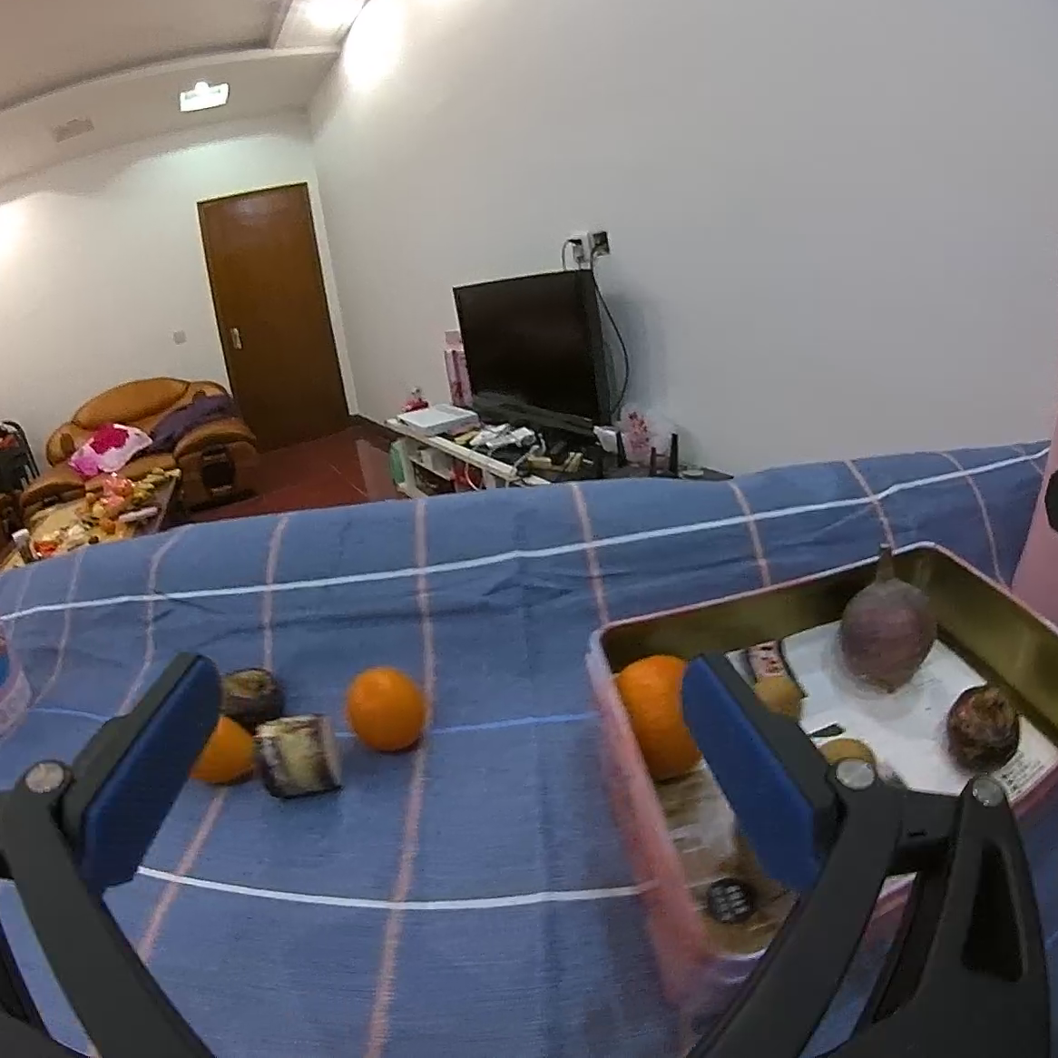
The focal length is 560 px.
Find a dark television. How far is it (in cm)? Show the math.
Pixel: (527, 330)
Opposite edges: (523, 277), (543, 427)
Apparent size = √((543 - 523)² + (427 - 277)²) = 151 px
Real size ≈ 47.8 cm
Depth = focal length × real size / apparent size = 560 × 47.8 / 151 = 177.3 cm
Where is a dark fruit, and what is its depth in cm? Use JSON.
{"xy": [885, 633], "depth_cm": 17.7}
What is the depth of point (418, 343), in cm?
294.0
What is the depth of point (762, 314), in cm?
106.5
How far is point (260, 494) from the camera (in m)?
3.241
